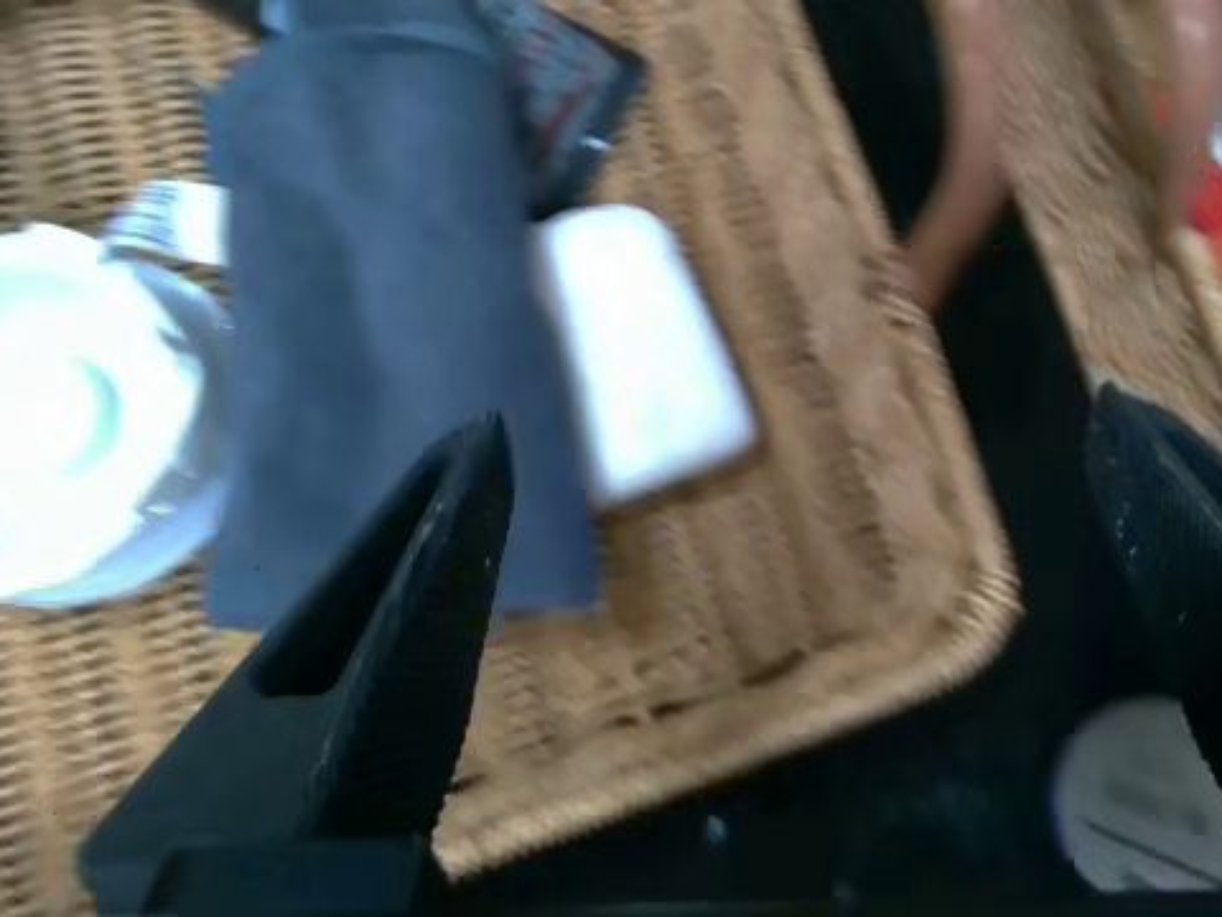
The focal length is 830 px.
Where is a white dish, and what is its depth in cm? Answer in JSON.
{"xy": [49, 411], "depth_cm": 22.4}
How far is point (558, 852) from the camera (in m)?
0.242
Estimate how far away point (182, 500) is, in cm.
22.3
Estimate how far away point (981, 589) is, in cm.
19.9
